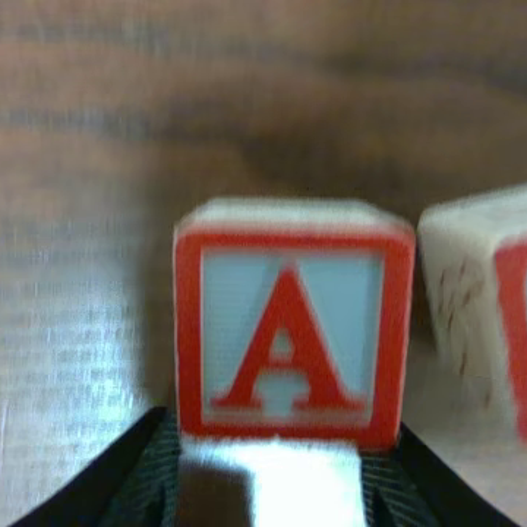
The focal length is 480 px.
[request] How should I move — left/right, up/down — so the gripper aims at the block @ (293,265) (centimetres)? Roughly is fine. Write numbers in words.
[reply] Right zero centimetres, up five centimetres.
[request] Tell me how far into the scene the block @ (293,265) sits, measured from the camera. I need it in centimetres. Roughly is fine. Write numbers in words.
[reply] Six centimetres.
